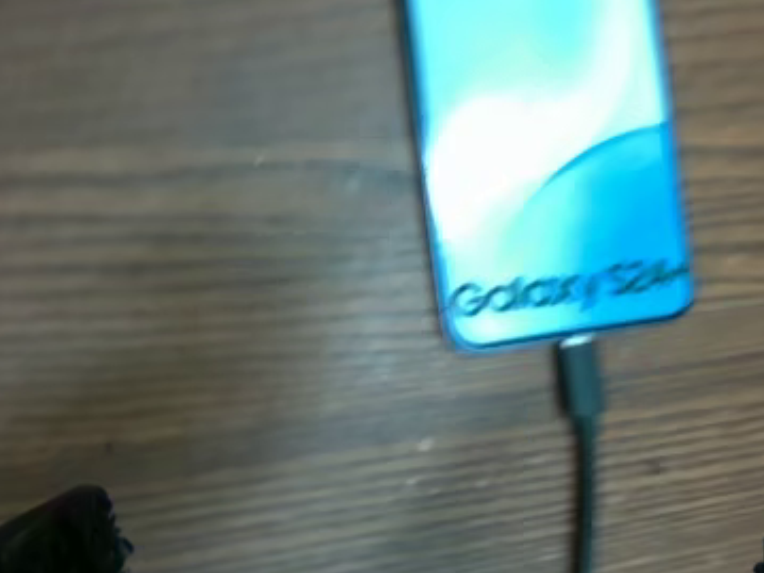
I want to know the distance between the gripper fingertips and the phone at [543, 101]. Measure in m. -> 0.131 m.
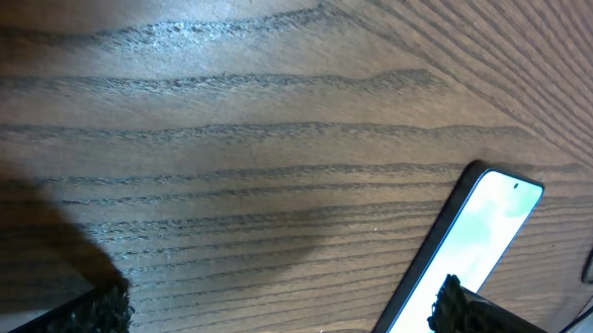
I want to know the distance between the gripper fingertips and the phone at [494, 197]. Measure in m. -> 0.129 m.
